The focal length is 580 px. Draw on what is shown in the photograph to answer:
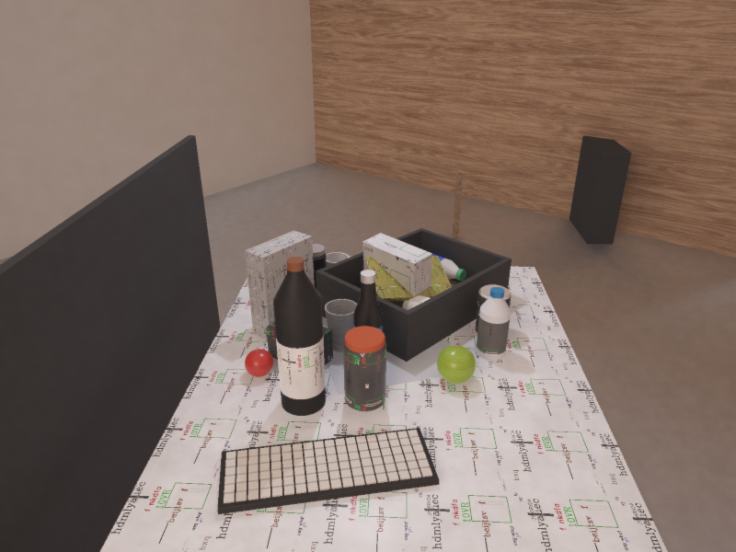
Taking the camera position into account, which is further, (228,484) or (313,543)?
(228,484)

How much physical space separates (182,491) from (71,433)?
244 millimetres

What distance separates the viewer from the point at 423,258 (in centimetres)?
137.7

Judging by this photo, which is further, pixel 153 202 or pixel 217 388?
pixel 153 202

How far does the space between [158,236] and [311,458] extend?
68.9 cm

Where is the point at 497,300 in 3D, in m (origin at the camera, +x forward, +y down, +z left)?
(1.245, 0.052, -0.277)

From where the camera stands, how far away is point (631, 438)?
200.8cm

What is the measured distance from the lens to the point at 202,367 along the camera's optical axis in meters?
1.266

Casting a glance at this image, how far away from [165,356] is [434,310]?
0.677 m

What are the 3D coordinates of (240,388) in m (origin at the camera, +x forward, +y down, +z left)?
(1.200, 0.232, 0.263)

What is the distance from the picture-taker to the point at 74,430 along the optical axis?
1040 millimetres

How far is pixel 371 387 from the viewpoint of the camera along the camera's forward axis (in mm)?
1104

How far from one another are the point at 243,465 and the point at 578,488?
56.0 centimetres

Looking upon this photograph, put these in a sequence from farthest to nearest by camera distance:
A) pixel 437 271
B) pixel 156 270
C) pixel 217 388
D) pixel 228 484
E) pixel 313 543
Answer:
1. pixel 437 271
2. pixel 156 270
3. pixel 217 388
4. pixel 228 484
5. pixel 313 543

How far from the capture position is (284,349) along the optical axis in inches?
41.87

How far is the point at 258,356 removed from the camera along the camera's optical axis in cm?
121.0

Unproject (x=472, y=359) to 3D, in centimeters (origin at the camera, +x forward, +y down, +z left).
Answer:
(118.9, 17.0, -21.3)

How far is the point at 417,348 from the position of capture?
4.263ft

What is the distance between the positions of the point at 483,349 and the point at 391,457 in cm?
39.0

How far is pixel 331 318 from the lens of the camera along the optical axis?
4.189ft

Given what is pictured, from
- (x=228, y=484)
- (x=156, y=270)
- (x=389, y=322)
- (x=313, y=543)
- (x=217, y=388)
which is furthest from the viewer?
(x=156, y=270)

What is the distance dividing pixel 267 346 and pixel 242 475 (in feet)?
1.355

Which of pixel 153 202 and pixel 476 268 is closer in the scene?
pixel 153 202
